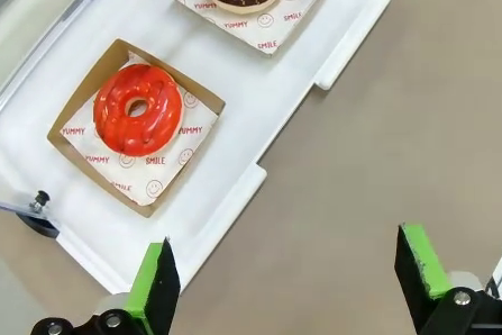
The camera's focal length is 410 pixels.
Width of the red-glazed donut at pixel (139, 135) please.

9.0 cm

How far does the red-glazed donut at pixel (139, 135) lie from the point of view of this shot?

36.0 cm

